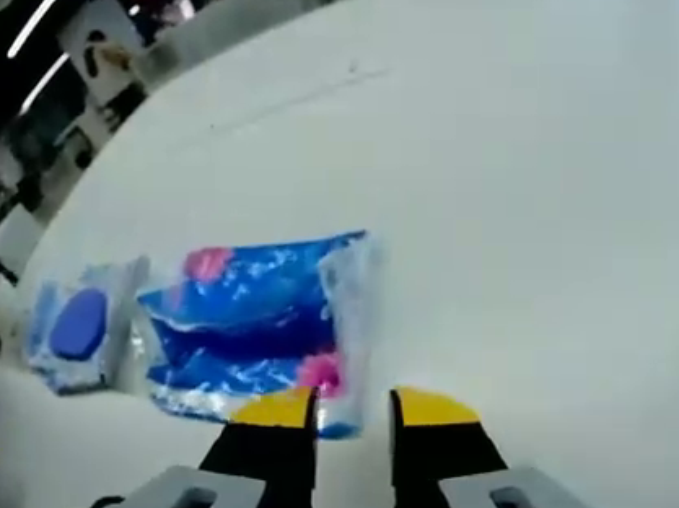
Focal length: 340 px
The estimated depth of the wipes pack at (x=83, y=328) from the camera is 237 millimetres.
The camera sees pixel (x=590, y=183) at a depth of 154 millimetres.
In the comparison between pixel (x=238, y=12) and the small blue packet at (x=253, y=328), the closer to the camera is the small blue packet at (x=253, y=328).
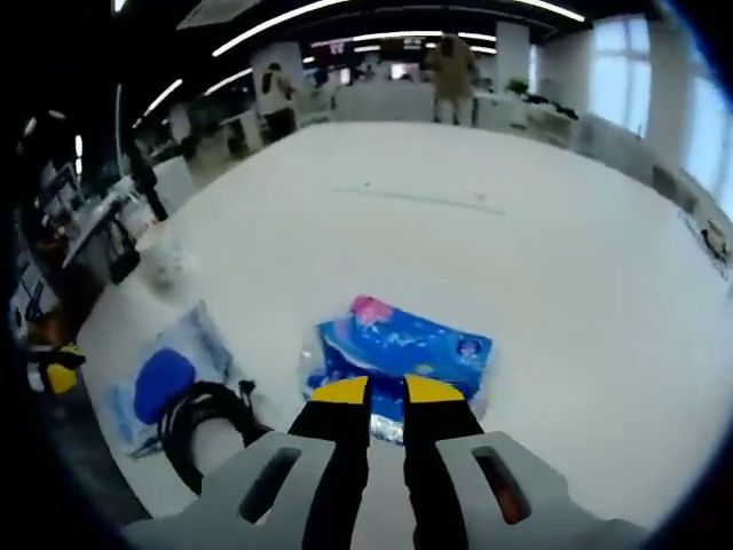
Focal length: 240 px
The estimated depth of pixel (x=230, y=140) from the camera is 3249 millimetres.
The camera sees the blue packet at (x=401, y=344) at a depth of 189 millimetres.
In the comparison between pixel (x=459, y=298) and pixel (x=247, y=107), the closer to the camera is pixel (x=459, y=298).
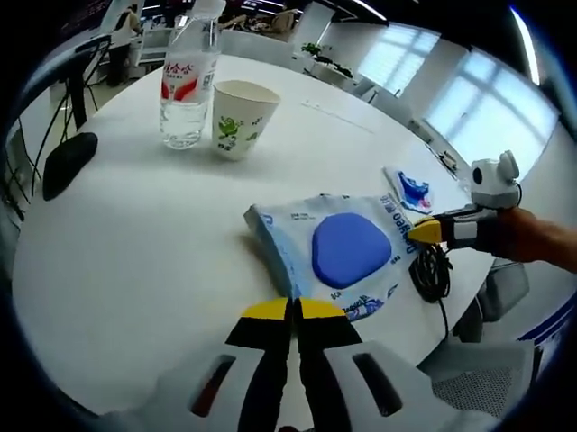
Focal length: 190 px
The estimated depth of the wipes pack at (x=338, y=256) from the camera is 167 millimetres.
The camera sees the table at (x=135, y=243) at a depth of 110 millimetres.
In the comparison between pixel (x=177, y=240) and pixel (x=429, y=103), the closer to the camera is pixel (x=177, y=240).
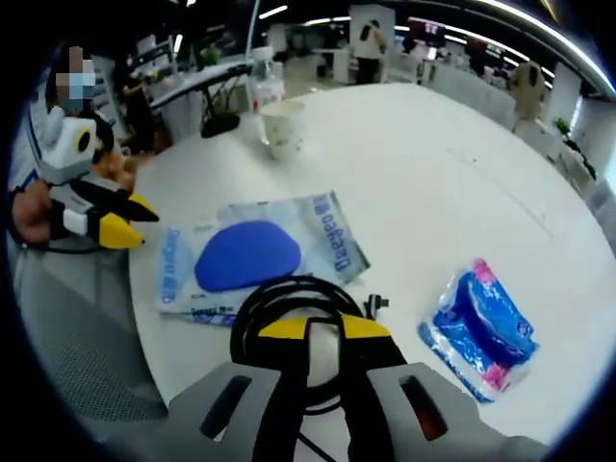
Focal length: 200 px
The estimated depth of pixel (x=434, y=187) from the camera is 254 millimetres.
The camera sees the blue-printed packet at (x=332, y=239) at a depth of 186 millimetres.
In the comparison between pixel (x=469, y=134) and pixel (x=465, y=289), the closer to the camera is pixel (x=465, y=289).
